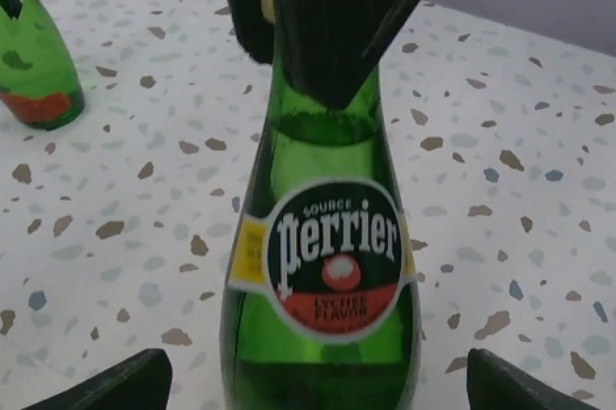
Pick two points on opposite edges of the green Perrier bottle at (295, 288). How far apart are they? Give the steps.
Real span ≈ 5.4 cm
Edge pixels: (226, 288), (416, 288)
Span in the image = 416 − 226 = 190 px
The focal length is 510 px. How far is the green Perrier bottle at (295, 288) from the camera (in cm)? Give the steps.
Depth = focal length × real span ÷ span in the image = 510 × 5.4 ÷ 190 = 14.5 cm
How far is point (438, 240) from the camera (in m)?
0.379
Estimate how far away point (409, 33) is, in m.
0.522
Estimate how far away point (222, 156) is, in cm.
42.4
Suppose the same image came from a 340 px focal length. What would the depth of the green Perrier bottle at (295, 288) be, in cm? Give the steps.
Depth = focal length × real span ÷ span in the image = 340 × 5.4 ÷ 190 = 9.7 cm
